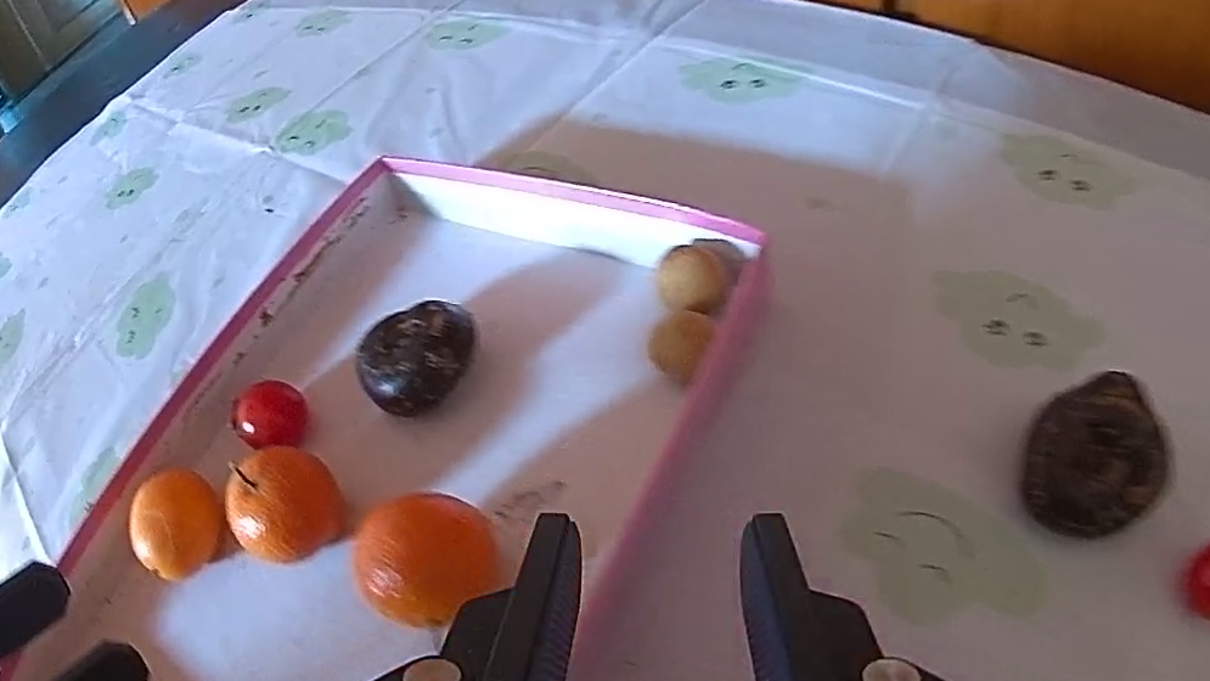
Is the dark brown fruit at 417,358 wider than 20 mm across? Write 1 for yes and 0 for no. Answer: 1
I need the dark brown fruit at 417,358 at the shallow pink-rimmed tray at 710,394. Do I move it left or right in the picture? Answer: right
